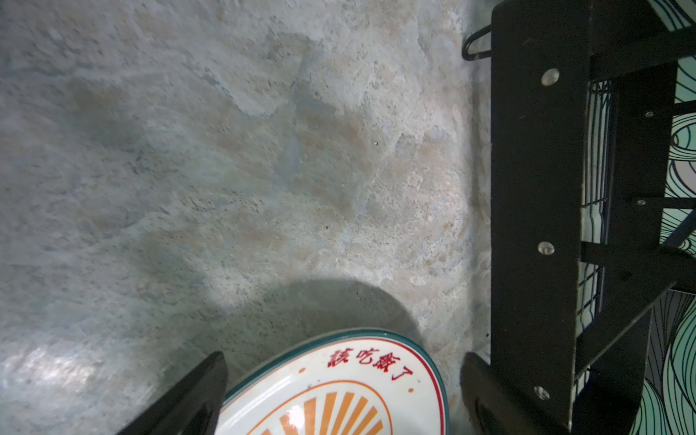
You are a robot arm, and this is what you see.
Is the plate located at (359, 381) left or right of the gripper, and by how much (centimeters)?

right 1.0 centimeters

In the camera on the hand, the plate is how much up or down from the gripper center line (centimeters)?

down 5.1 centimeters

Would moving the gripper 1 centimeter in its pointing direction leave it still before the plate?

yes

